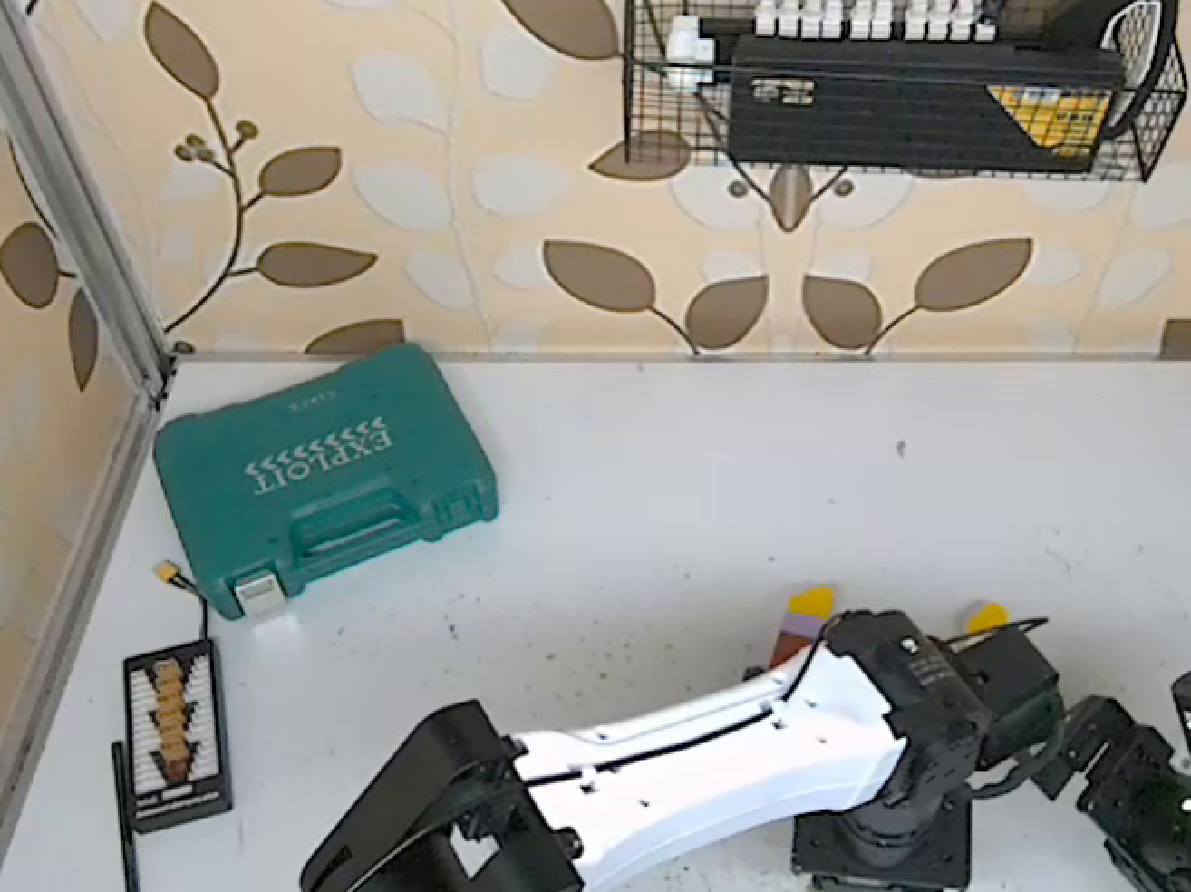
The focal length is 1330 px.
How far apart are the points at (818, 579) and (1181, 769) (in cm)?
36.5
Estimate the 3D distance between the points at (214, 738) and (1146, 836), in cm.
64.4
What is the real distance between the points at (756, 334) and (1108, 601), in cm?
40.1
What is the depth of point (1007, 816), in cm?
94.9
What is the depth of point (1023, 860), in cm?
93.3
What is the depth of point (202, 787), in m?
0.947
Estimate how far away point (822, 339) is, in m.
1.248
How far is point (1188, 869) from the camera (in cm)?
71.5
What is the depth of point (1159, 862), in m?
0.737
